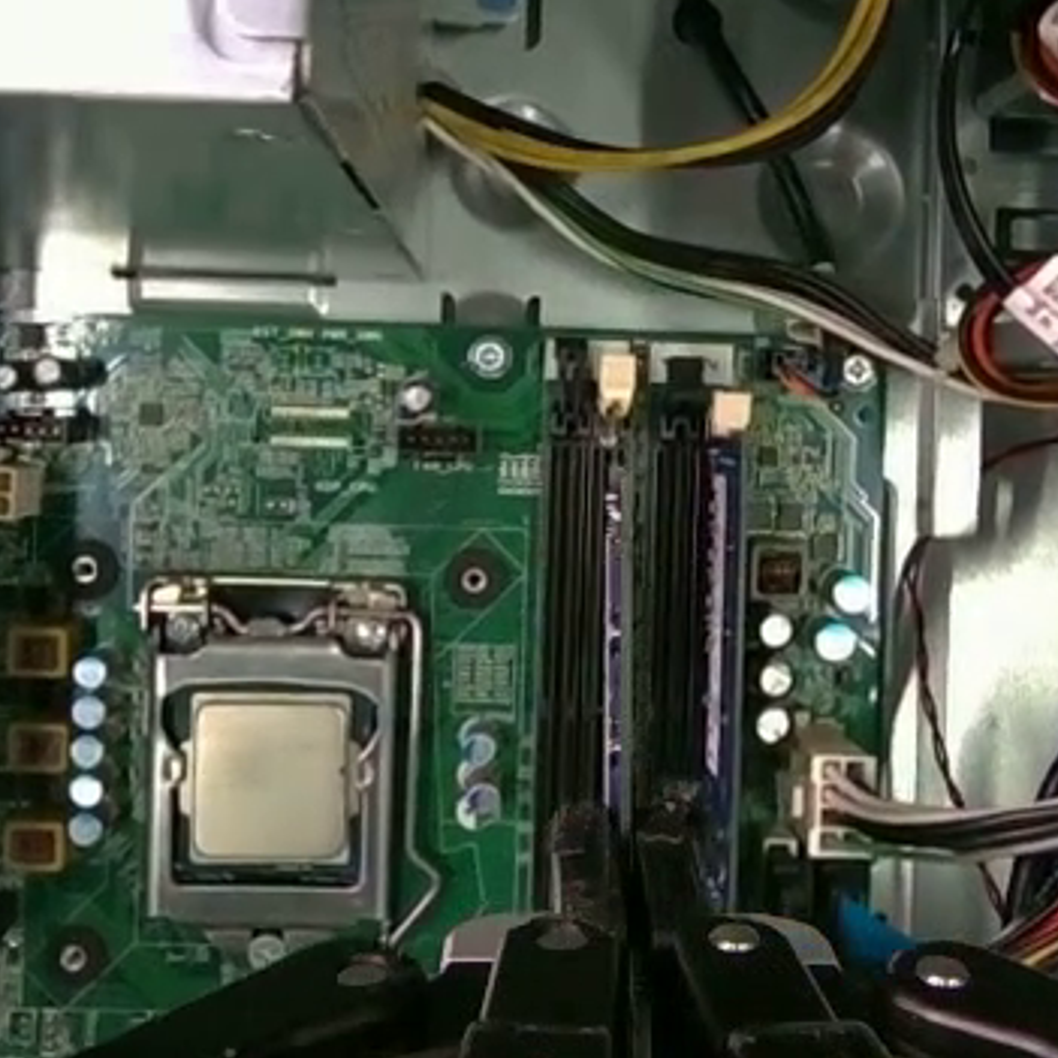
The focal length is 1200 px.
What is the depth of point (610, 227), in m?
0.23
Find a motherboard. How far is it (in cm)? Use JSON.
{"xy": [110, 664], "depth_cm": 22.8}
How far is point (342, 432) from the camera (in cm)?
23.3
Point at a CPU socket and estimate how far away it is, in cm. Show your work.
Location: (275, 746)
Edge pixels: (280, 580), (280, 929)
Apparent size = 929 - 580 = 349 px
True size ~ 6.6 cm
Depth = focal length * true size / apparent size = 1200 * 6.6 / 349 = 22.7 cm
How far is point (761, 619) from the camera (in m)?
0.23
